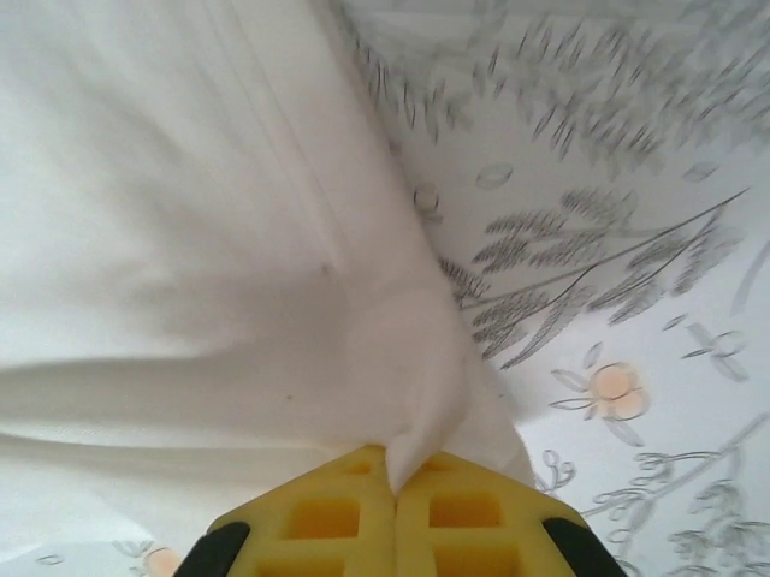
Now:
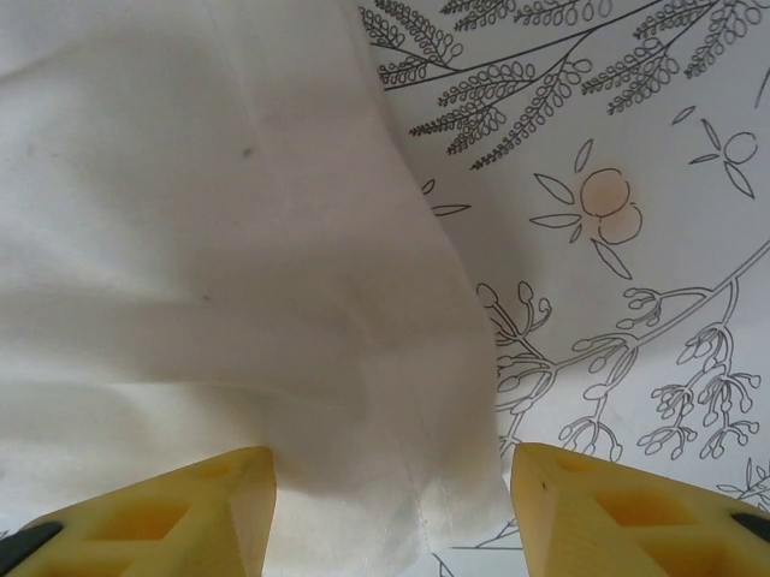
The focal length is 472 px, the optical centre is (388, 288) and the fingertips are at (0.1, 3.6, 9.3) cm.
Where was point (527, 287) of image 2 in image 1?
[551, 454]
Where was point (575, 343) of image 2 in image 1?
[596, 496]
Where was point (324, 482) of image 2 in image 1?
out of view
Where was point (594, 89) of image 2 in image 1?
[597, 308]
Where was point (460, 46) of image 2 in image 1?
[487, 284]
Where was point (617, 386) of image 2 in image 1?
[638, 531]
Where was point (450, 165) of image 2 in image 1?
[484, 367]
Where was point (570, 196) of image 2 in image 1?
[583, 385]
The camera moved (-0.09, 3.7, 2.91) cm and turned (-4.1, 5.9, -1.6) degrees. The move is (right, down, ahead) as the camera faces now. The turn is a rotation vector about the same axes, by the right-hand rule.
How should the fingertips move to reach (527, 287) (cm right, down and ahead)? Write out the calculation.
Match in image 1: (551, 454)
Lens distortion: small
With the camera's turn undone = (551, 454) rotated by (4.1, -5.9, 1.6) degrees = (491, 416)
Parallax in y = 416 - 287 = 129 px
Pixels from centre = 416 - 288 = 128 px
Depth = (focal length * move down - pixels from centre * move ahead) / parallax = (472 * 3.7 - 128 * 2.91) / 129 = (1746.4 - 372.48) / 129 = 1373.92 / 129 = 10.7 cm
Right of the camera = (x - centre x) * depth / focal length = (527 - 388) * 10.7 / 472 = 3.2 cm
Down from the camera = (y - centre y) * depth / focal length = (287 - 288) * 10.7 / 472 = 0.0 cm
From the fingertips = (right, down, depth) - fingertips = (3.2, 0.0, 10.7) - (0.1, 3.6, 9.3) = (3.1, -3.6, 1.4) cm
Would the fingertips close on that exact spot? no
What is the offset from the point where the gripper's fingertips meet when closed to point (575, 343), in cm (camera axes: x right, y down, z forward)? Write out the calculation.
Match in image 1: (596, 496)
Lens distortion: small
With the camera's turn undone = (596, 496) rotated by (4.1, -5.9, 1.6) degrees = (530, 455)
Parallax in y = 455 - 343 = 112 px
Pixels from centre = 455 - 288 = 167 px
Depth = (focal length * move down - pixels from centre * move ahead) / parallax = (472 * 3.7 - 167 * 2.91) / 112 = (1746.4 - 485.97) / 112 = 1260.43 / 112 = 11.3 cm
Right of the camera = (x - centre x) * depth / focal length = (575 - 388) * 11.3 / 472 = 4.5 cm
Down from the camera = (y - centre y) * depth / focal length = (343 - 288) * 11.3 / 472 = 1.3 cm
From the fingertips = (right, down, depth) - fingertips = (4.5, 1.3, 11.3) - (0.1, 3.6, 9.3) = (4.4, -2.3, 2.0) cm
Would the fingertips close on that exact spot? no
